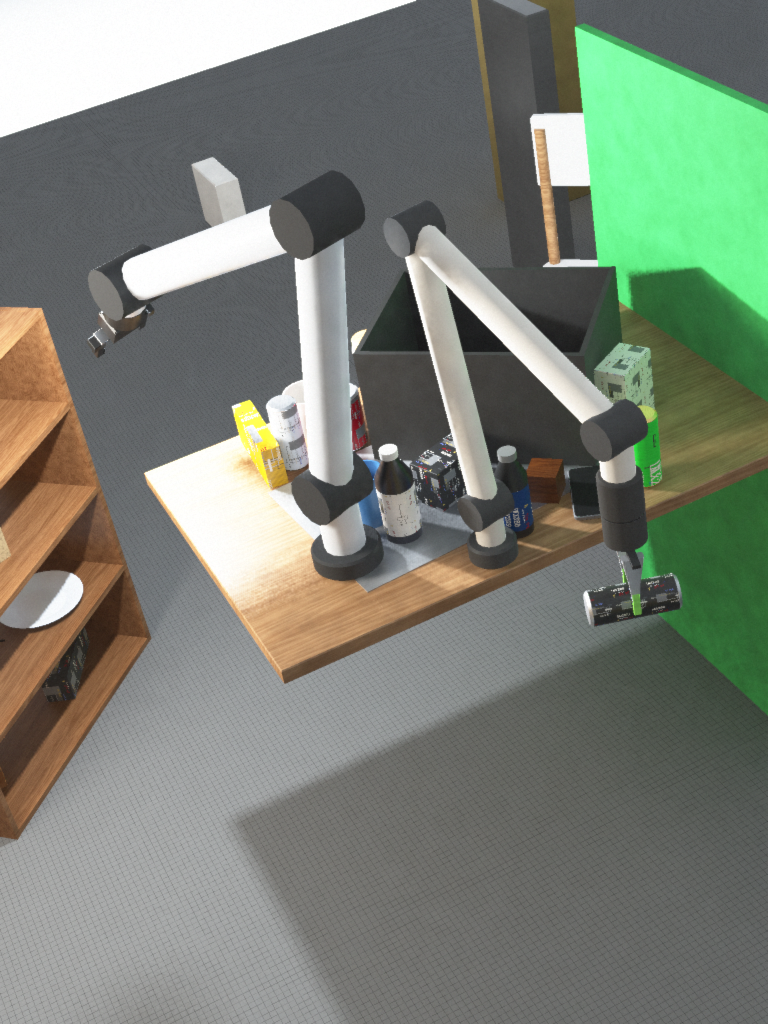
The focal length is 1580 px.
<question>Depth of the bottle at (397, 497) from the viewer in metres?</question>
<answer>2.6 m</answer>
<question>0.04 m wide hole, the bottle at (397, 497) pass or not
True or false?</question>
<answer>False</answer>
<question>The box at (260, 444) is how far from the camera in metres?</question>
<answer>2.8 m</answer>
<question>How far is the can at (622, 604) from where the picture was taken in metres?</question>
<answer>2.2 m</answer>
